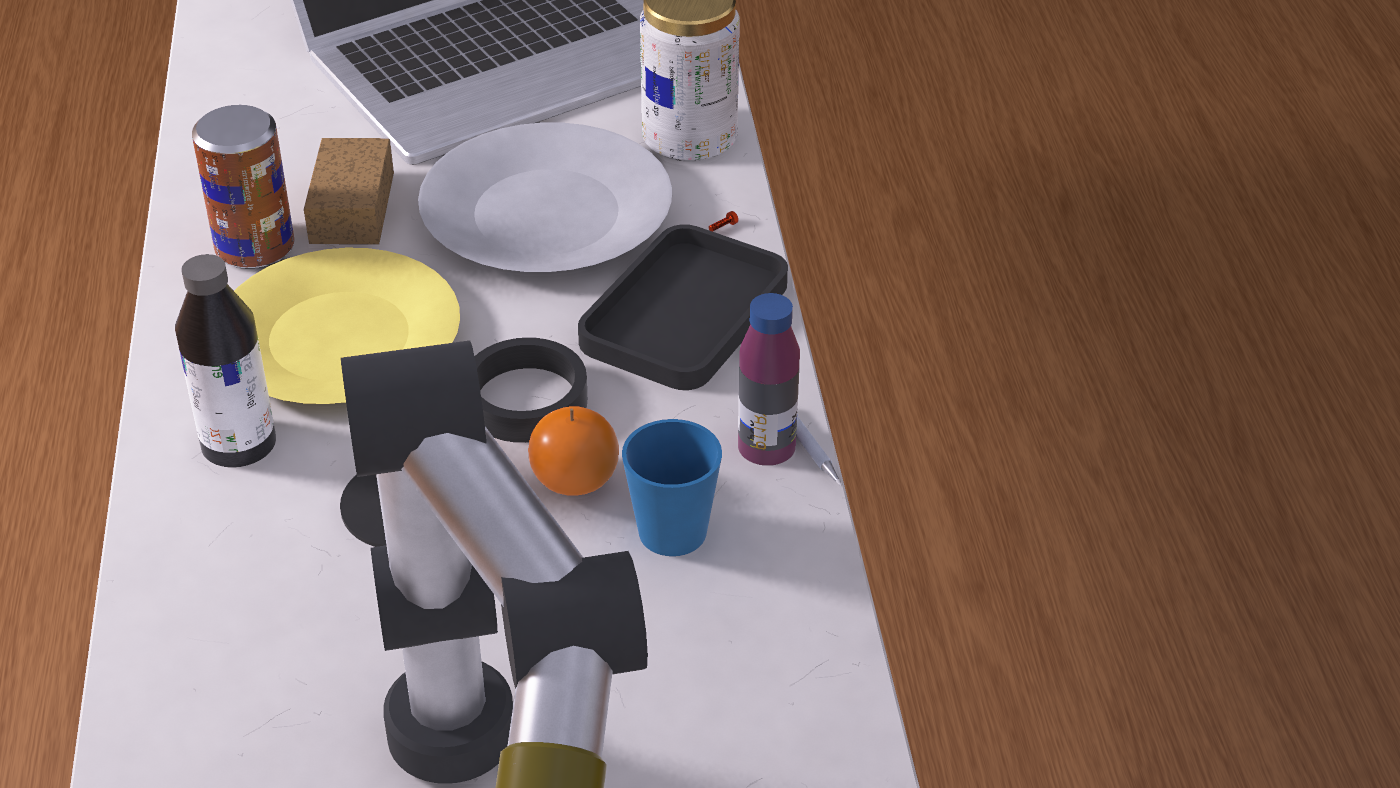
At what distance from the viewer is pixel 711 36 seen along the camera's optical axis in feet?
5.61

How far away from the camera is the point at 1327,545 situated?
8.174ft

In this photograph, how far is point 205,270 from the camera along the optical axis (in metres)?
1.41

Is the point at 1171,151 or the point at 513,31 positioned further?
the point at 1171,151

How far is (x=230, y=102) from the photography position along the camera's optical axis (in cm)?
186.0

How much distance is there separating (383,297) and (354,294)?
0.080ft

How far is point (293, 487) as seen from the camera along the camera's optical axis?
1.48m

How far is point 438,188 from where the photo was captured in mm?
1731

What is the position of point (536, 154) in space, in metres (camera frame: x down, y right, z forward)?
(-0.209, -0.143, 1.782)

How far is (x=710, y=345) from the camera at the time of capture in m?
1.60

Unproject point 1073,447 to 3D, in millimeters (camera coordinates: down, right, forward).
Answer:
(69, 480, 2621)

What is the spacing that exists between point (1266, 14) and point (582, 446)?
7.649ft

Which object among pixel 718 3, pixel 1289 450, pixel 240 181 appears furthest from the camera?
pixel 1289 450

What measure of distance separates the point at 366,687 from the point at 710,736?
23.0 centimetres

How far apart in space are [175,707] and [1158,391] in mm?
1683

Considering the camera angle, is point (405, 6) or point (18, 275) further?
point (18, 275)

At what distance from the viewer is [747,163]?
1790 millimetres
